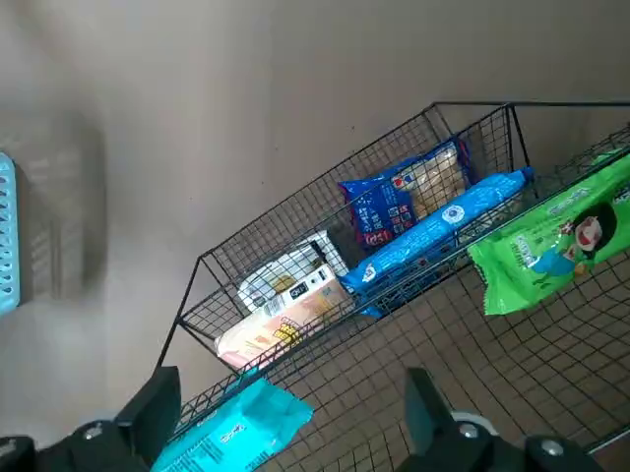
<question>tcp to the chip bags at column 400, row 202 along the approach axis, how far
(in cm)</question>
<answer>39.8 centimeters.</answer>
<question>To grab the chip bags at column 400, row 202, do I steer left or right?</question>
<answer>Right!</answer>
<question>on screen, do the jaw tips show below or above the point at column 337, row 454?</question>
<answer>Above.</answer>
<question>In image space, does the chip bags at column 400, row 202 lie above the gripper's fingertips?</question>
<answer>Yes.</answer>
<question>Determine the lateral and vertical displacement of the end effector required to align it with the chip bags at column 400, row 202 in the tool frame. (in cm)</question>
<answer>12.6 centimeters right, 6.0 centimeters up.</answer>
